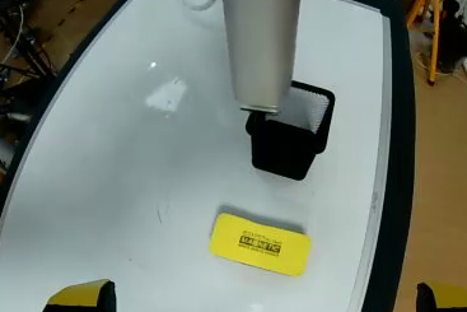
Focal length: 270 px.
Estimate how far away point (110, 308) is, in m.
0.072
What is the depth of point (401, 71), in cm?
42.3
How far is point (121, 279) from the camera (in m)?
0.287
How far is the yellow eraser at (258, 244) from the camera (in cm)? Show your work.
Actual span ≈ 10.9 cm
Edges: (212, 232), (307, 258)
Span in the image = sqrt((307 - 212)^2 + (258 - 232)^2) = 98 px
Distance from the camera = focal length * actual span / span in the image = 270 * 10.9 / 98 = 30.0 cm
